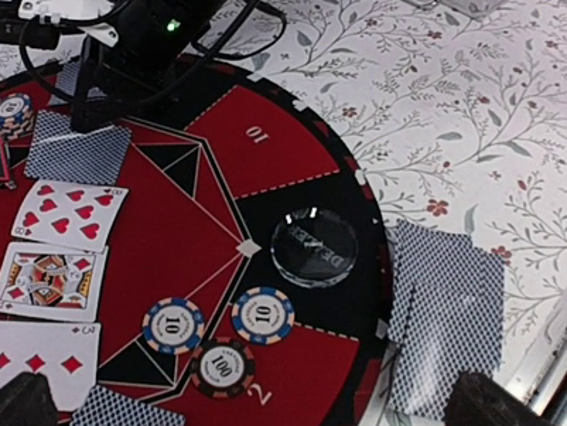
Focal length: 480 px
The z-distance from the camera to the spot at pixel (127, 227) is 34.5 cm.
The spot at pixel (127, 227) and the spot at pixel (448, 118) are 29.8 cm apart.
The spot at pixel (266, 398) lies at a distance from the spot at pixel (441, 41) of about 42.0 cm.
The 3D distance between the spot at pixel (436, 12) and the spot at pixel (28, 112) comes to 47.7 cm.
